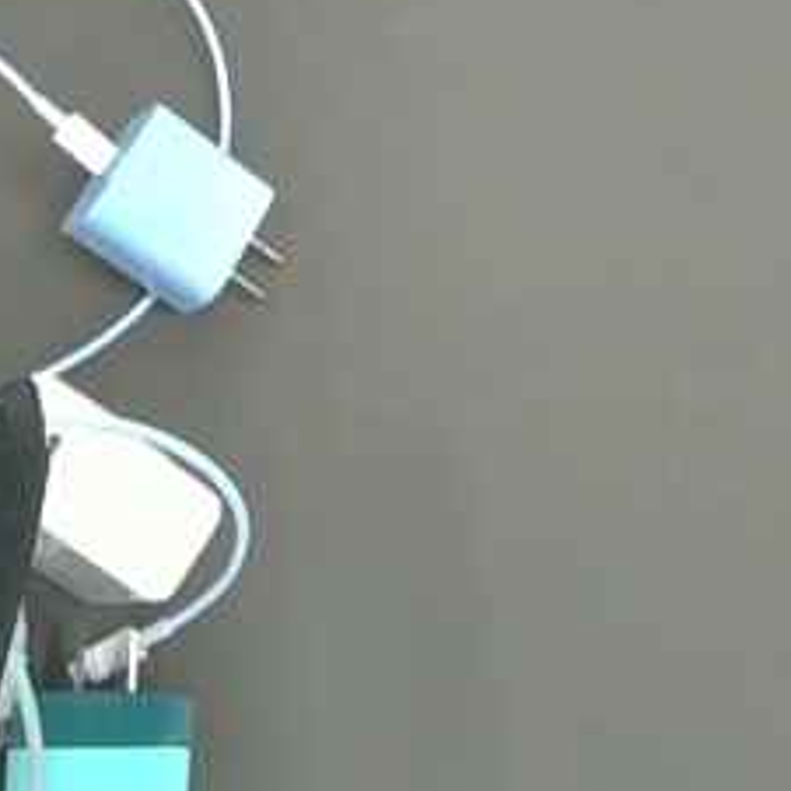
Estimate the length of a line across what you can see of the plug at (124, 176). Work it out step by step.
Real span ≈ 6.0 cm
Edge pixels: (59, 131), (240, 257)
Span in pixels = sqrt((240 - 59)^2 + (257 - 131)^2) = 221 px
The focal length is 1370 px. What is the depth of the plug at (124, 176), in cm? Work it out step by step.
Depth = focal length * real span / span in pixels = 1370 * 6.0 / 221 = 37.2 cm
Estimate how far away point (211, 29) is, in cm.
43.6
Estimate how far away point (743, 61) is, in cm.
46.6
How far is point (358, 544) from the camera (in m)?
0.370
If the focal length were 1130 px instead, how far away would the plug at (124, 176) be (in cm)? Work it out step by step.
Depth = focal length * real span / span in pixels = 1130 * 6.0 / 221 = 30.7 cm
